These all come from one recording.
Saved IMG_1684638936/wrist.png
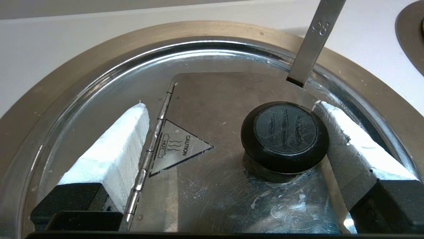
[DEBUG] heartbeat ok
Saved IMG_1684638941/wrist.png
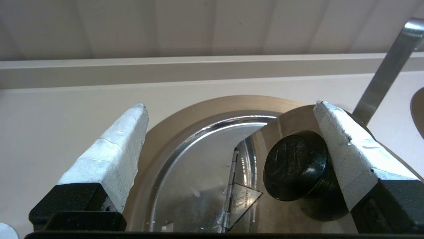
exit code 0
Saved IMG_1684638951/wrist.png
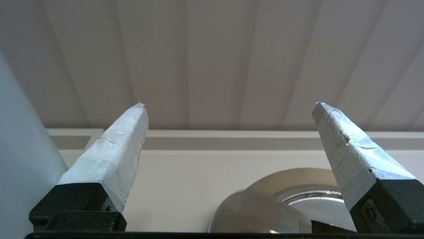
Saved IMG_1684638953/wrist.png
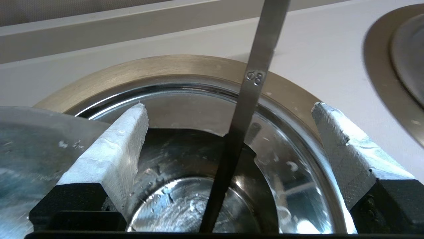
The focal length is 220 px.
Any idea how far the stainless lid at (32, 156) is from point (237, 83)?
6.2 in
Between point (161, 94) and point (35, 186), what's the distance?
4.5 in
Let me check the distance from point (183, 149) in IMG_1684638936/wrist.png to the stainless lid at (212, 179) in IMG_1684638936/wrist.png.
1.1 in
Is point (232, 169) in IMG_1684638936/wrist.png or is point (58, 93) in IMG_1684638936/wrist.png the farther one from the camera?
point (58, 93) in IMG_1684638936/wrist.png
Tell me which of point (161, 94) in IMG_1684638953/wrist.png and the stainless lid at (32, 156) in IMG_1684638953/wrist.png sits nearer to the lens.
the stainless lid at (32, 156) in IMG_1684638953/wrist.png
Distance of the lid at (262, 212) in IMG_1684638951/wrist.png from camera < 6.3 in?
no
